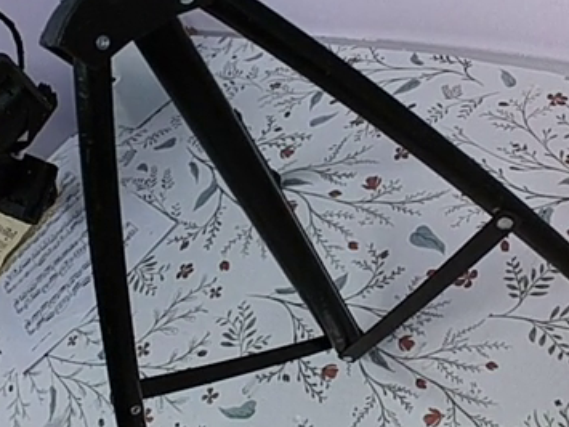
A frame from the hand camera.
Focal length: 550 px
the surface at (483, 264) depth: 14.0 in.
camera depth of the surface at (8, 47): 28.2 in.
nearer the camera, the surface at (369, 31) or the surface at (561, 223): The surface at (561, 223).
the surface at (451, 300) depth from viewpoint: 13.7 in.
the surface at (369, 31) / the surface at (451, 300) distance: 15.0 in.
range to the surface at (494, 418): 11.1 in.
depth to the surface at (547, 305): 12.4 in.
